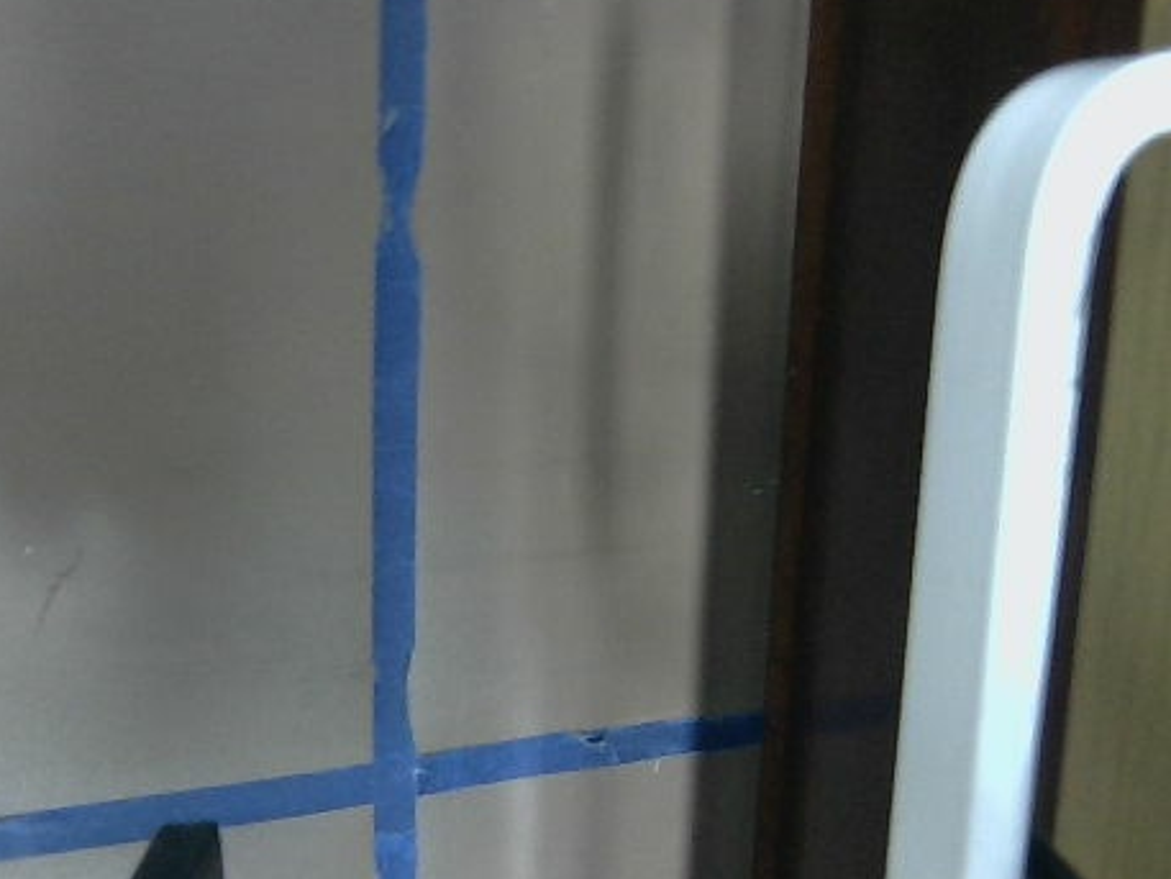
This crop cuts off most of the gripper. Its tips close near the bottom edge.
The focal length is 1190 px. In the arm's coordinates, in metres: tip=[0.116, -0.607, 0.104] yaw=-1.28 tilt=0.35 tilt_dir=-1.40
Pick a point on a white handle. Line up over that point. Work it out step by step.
White handle: pixel (990, 565)
Going straight down, the gripper lands at: (373, 606)
Gap right in the picture ~ 0.043 m
Gap up in the picture ~ 0.040 m
Picture right, in the arm's axes = (cos(yaw), sin(yaw)) = (cos(-1.28), sin(-1.28)) = (0.287, -0.958)
Picture up, in the arm's axes = (-sin(yaw), cos(yaw)) = (0.958, 0.287)
Move = gap right * picture right + gap up * picture up = 0.043 * (0.287, -0.958) + 0.040 * (0.958, 0.287) = (0.051, -0.030) m
Target = tip + move = (0.116, -0.607) + (0.051, -0.030) = (0.167, -0.637) m
Distance to move = sqrt(0.051**2 + (-0.030)**2) = 0.059 m
Lined up before moving (within 0.02 m)? 0.059 >= 0.02, so no
